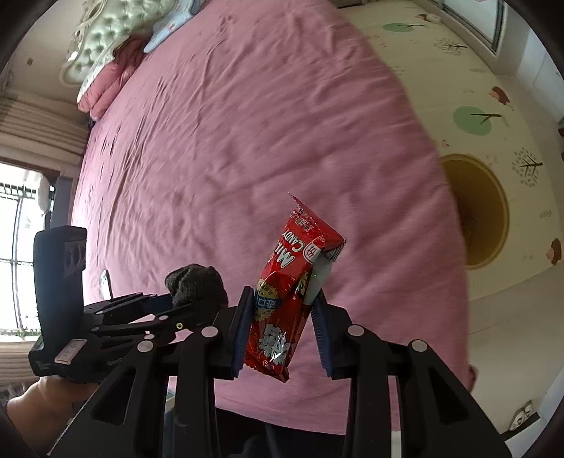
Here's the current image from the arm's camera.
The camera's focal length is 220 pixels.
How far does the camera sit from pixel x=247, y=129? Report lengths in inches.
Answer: around 12.7 in
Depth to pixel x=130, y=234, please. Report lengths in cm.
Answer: around 46.9 cm
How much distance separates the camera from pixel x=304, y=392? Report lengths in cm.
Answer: around 21.9 cm
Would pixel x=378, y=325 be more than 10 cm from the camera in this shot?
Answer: yes
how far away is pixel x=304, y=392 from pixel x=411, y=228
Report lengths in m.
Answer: around 0.235 m
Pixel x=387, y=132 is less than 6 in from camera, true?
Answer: no
